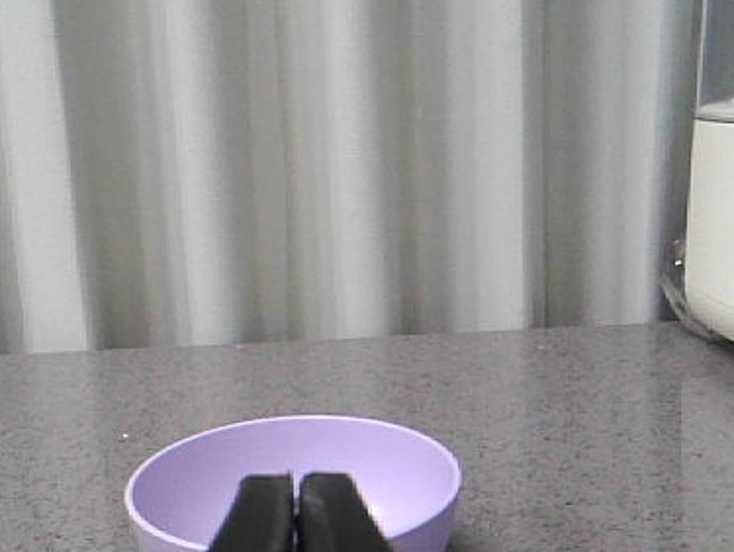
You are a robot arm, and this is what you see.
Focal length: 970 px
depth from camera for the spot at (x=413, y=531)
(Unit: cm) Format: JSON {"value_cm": 34.2}
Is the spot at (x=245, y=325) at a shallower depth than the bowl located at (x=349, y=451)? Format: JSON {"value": false}
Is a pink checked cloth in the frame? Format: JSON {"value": false}
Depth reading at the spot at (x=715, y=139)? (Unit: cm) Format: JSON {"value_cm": 68.4}
